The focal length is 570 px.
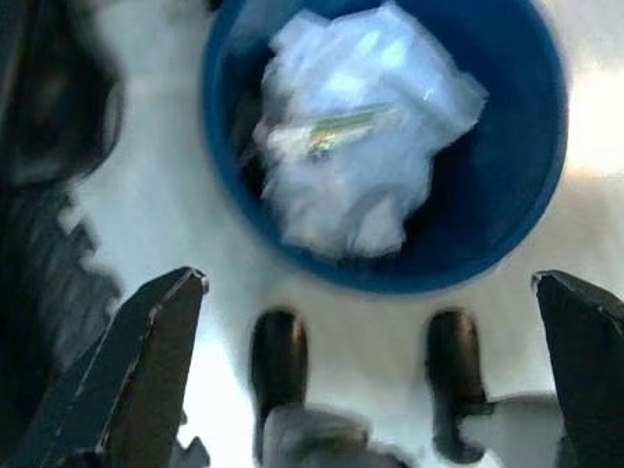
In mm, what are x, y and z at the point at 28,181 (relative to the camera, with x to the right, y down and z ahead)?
(-245, -46, 503)

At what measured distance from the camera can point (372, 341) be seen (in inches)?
26.53

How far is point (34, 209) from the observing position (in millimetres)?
622

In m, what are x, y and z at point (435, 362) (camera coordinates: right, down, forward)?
(0.146, 0.151, 0.671)

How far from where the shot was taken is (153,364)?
8.4cm

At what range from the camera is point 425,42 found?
0.53 metres

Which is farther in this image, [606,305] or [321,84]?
[321,84]

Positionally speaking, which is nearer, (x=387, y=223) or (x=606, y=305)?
(x=606, y=305)

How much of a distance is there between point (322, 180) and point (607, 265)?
0.43 meters

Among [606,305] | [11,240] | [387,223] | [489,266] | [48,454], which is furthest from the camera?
[11,240]

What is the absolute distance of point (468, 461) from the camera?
0.64 m

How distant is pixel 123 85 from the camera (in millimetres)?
656

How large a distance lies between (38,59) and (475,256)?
38.5 cm

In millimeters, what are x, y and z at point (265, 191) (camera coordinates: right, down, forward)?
(-42, -40, 531)

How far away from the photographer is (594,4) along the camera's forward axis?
2.494 feet

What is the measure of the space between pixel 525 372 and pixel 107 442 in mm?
708

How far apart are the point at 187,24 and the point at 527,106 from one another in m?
0.40

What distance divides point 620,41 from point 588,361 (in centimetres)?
82.5

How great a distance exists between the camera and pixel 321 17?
53.2 centimetres

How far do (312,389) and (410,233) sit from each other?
8.62 inches

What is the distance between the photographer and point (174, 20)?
0.66 metres

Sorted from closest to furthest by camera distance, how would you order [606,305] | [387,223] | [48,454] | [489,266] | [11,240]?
1. [48,454]
2. [606,305]
3. [489,266]
4. [387,223]
5. [11,240]
